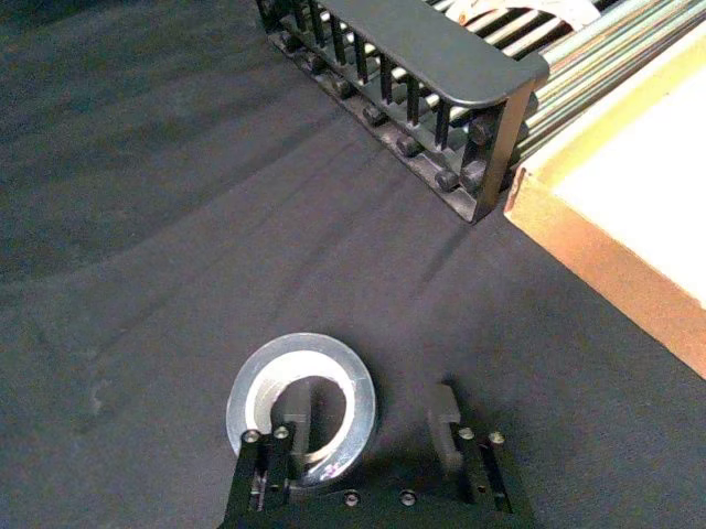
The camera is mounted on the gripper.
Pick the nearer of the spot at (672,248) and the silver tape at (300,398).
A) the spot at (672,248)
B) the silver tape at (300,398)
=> B
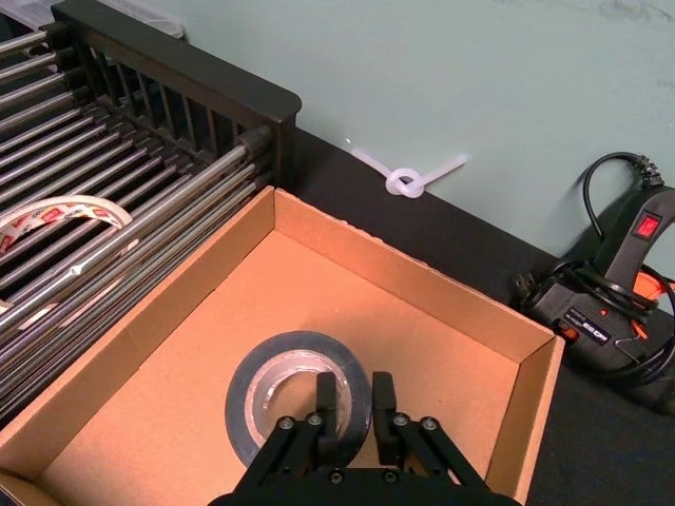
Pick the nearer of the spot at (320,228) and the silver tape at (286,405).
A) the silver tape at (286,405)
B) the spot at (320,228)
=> A
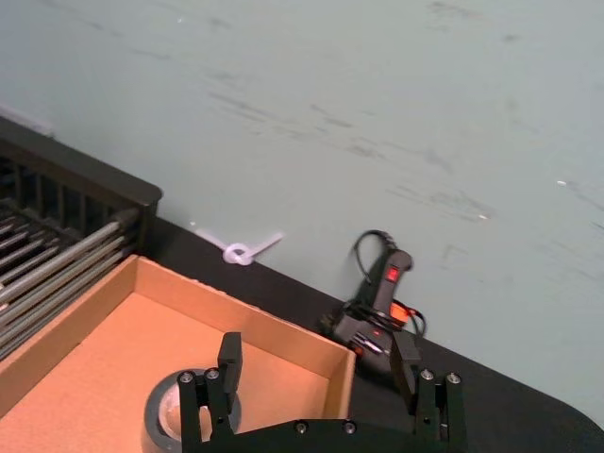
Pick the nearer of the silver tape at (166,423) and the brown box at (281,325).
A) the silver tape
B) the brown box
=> A
